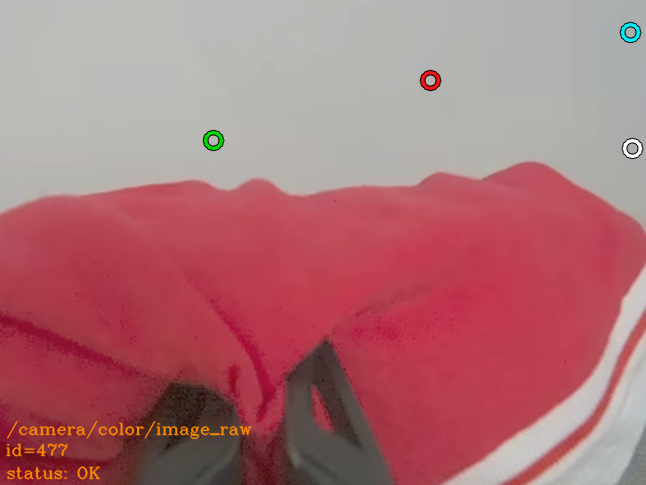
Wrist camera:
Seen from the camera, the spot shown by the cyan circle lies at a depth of 47.3 centimeters.
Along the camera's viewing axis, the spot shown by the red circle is 50.8 centimeters out.
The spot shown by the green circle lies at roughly 56.0 centimeters from the camera.
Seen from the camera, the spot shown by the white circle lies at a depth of 54.9 centimeters.
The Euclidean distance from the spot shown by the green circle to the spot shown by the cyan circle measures 30.6 centimeters.
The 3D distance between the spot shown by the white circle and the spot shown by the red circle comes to 16.9 centimeters.
